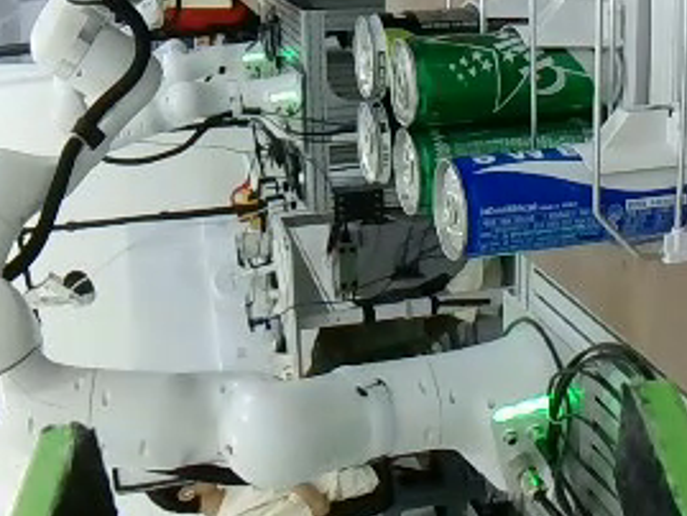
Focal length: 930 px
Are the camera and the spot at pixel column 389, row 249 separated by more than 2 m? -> Yes
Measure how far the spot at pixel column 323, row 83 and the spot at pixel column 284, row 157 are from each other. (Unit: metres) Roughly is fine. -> That's roughly 0.50 m.
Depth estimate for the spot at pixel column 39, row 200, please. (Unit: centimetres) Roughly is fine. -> Approximately 110 cm.
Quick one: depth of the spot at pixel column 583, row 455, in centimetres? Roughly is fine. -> 100 cm, roughly.
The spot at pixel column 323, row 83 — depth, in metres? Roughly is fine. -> That's 2.64 m.
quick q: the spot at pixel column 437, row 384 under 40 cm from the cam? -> No
